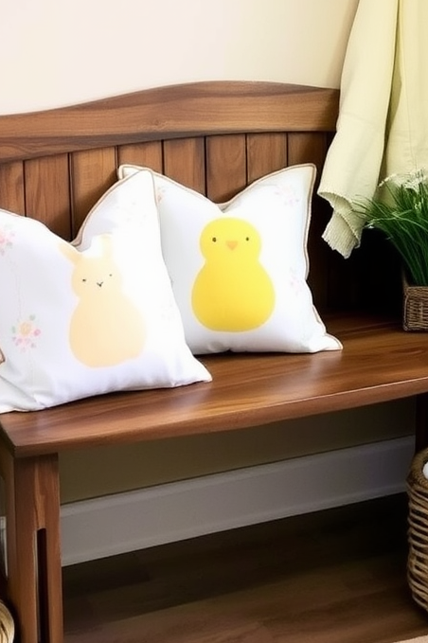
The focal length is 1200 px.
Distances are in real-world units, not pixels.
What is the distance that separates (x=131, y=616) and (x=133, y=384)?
54cm

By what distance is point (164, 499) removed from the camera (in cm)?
269

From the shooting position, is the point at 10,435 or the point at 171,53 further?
the point at 171,53

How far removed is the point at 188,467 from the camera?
8.90 feet

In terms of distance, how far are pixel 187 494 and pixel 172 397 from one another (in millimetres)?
574

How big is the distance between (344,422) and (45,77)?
110cm

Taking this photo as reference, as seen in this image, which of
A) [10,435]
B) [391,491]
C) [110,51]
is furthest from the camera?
[391,491]

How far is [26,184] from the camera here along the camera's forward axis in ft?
7.67

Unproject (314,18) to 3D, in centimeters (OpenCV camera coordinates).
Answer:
(22, -66, 255)

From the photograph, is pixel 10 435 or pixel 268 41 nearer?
pixel 10 435

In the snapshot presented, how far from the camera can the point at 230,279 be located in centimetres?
234

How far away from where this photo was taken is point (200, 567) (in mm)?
2626

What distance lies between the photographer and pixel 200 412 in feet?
6.97

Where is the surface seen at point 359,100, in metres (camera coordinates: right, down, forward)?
(0.31, -0.47, 2.52)

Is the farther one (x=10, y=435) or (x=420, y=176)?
(x=420, y=176)

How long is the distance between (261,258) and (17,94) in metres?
0.58

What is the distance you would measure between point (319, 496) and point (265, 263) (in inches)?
29.1

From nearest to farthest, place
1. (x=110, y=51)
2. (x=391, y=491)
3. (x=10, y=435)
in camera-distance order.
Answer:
(x=10, y=435), (x=110, y=51), (x=391, y=491)

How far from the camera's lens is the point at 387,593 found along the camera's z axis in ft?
8.28

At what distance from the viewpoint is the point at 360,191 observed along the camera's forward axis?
2.56 meters

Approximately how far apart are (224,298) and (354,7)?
0.75m

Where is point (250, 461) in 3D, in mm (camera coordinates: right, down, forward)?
(83, 315, 2781)

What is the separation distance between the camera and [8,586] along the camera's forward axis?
215 cm
